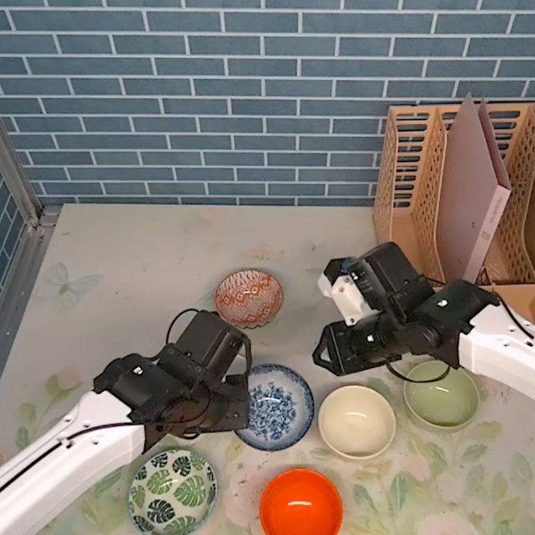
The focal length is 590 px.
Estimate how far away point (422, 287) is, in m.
0.660
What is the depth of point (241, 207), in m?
1.268
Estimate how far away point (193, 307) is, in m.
1.080
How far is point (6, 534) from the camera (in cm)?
44.0
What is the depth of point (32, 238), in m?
1.240
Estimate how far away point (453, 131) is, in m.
1.041
